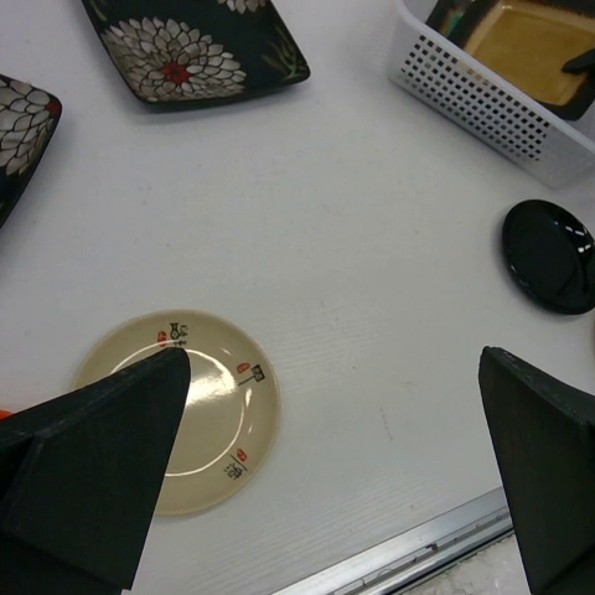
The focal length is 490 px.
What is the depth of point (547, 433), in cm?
9.8
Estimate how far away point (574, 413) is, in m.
0.090
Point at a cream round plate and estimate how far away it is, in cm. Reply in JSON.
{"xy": [231, 415], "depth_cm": 37.9}
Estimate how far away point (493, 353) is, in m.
0.137
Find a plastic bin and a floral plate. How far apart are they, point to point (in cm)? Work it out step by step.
Plastic bin: at (562, 151), depth ≈ 55.2 cm
Floral plate: at (184, 55), depth ≈ 48.1 cm
Offset in the image plane ≈ 41.7 cm
Depth offset = 55.2 - 48.1 = 7.1 cm
Straight-line distance = √(offset in the image plane² + depth offset²) = √(41.7² + 7.1²) = 42.3 cm
